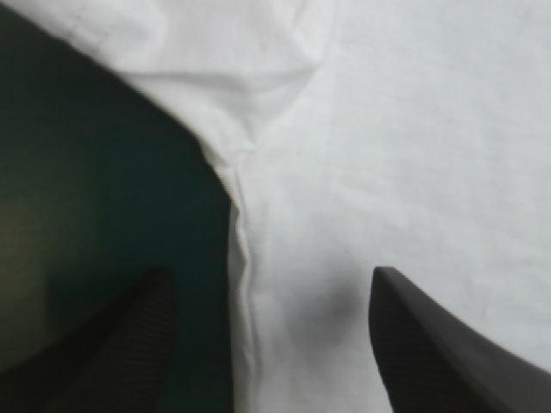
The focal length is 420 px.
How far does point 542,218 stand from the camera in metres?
0.141

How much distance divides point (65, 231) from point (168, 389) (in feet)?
0.178

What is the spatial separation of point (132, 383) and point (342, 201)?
0.241 ft

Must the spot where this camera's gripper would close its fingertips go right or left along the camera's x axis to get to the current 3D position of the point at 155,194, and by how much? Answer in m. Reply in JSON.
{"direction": "left", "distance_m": 0.034}

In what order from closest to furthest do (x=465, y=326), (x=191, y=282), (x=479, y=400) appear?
(x=479, y=400) < (x=465, y=326) < (x=191, y=282)

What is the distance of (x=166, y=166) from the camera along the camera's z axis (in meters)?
0.119

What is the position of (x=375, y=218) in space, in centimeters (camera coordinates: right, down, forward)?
(3.2, 1.0, 13.0)

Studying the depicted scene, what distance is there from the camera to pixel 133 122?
0.116 m

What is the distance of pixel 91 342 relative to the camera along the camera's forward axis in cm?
7.9

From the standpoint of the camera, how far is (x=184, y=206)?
12.1 cm

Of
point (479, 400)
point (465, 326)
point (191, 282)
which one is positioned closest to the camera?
point (479, 400)

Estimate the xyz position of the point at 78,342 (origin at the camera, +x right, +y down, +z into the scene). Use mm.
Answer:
(-35, 29, 79)

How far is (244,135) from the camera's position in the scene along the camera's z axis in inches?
4.81

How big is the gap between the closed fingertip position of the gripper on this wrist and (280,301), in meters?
0.008

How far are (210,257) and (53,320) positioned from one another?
4.5cm

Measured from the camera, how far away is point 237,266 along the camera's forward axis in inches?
4.87

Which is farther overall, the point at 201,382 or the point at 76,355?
the point at 201,382

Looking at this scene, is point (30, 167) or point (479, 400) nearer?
point (479, 400)

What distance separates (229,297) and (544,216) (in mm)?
105

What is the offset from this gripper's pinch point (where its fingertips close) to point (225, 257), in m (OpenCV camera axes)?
(-0.015, -0.010, 0.004)

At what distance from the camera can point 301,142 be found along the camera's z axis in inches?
4.98

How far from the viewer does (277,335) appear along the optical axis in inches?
4.99

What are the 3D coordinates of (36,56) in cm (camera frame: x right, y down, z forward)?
(-6.0, -3.3, 11.0)

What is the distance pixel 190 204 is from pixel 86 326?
4.5 centimetres

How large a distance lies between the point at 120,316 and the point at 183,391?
5.0 cm

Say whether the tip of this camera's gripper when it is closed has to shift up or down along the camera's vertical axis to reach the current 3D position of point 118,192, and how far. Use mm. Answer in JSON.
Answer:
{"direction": "up", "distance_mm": 30}
